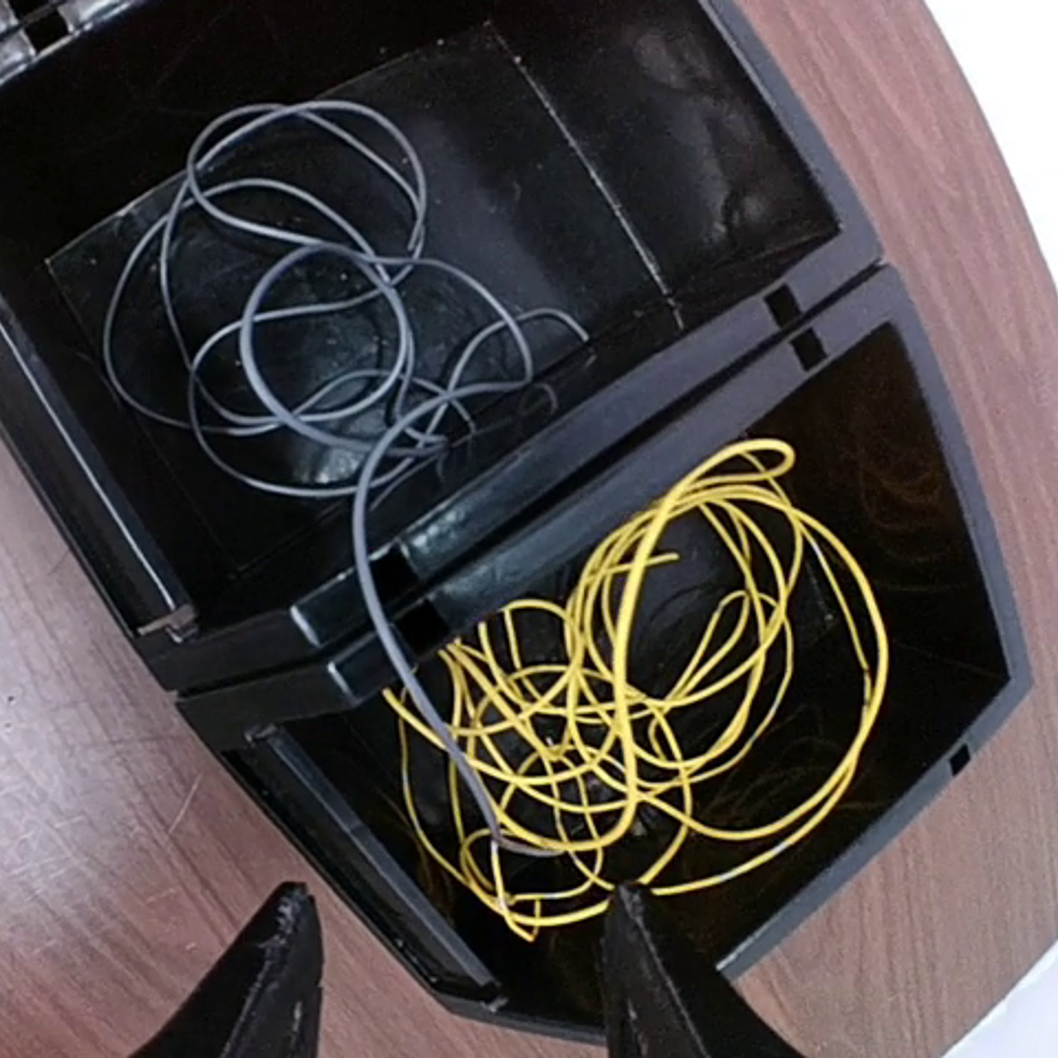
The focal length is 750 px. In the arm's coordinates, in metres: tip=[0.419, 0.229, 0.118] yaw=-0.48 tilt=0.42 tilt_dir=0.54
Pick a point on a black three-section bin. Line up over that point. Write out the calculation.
Black three-section bin: at (631, 175)
Where the gripper would land: (370, 705)
Gap right in the picture ≈ 0.072 m
Gap up in the picture ≈ 0.143 m
Picture right, in the arm's axes = (cos(yaw), sin(yaw)) = (cos(-0.48), sin(-0.48)) = (0.887, -0.462)
Picture up, in the arm's axes = (-sin(yaw), cos(yaw)) = (0.462, 0.887)
Move = gap right · picture right + gap up · picture up = 0.072 · (0.887, -0.462) + 0.143 · (0.462, 0.887) = (0.130, 0.094) m
Goal = tip + move = (0.419, 0.229) + (0.130, 0.094) = (0.549, 0.323) m
Length of the move = √(0.130² + 0.094²) = 0.160 m
Lined up already (within 0.02 m)? 0.160 ≥ 0.02, so no
